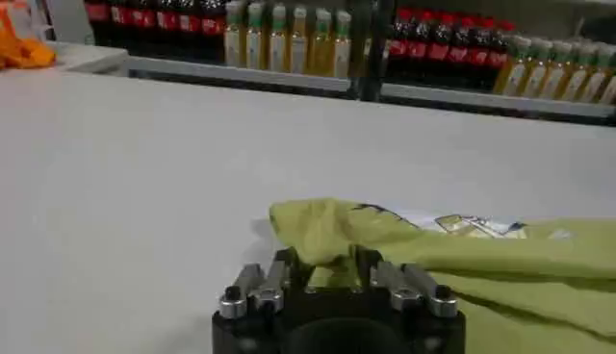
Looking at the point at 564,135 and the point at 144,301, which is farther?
the point at 564,135

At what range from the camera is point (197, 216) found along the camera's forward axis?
264mm

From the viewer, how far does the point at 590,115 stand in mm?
1181

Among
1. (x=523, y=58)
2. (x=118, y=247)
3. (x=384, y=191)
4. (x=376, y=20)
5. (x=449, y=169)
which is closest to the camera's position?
(x=118, y=247)

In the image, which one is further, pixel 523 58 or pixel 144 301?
pixel 523 58

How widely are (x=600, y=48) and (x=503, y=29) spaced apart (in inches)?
14.17

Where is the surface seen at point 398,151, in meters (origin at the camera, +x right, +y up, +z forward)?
(0.122, 0.040, 0.432)

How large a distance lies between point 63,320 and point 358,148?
34.4cm

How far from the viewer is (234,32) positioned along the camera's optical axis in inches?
40.61

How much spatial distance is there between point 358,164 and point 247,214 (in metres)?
0.17

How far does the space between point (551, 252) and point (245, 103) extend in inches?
17.82

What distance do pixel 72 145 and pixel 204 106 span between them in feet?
0.64

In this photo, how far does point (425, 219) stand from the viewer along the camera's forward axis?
0.29 m

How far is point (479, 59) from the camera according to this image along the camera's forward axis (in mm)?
1096

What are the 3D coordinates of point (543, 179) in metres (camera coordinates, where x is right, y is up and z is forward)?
(0.305, 0.002, 0.410)

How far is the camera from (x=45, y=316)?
0.574ft

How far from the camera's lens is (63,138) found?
35.4cm

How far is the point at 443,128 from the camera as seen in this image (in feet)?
1.77

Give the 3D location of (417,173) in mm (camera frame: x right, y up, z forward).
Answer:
(130, 9, 381)

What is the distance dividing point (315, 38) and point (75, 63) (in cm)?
69.0

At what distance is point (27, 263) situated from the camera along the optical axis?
0.20 metres

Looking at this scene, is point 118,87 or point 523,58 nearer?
point 118,87

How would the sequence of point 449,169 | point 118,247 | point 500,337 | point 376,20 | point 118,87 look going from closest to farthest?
1. point 500,337
2. point 118,247
3. point 449,169
4. point 118,87
5. point 376,20
